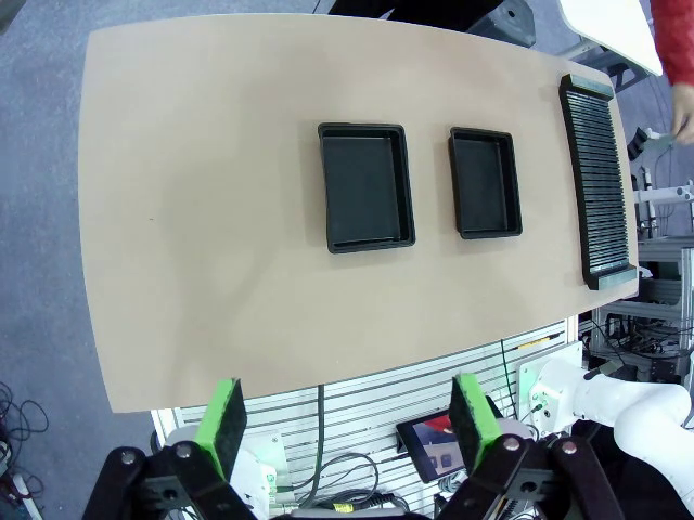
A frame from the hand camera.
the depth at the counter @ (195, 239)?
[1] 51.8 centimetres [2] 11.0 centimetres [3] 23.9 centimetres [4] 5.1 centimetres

1

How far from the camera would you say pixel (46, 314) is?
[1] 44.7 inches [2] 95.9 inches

1

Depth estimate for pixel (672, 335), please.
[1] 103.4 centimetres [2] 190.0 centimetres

2

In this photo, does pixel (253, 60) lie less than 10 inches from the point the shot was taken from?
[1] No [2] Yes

1

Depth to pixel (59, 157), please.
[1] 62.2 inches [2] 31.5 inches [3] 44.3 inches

3

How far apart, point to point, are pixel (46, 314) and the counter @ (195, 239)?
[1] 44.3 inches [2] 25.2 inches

1

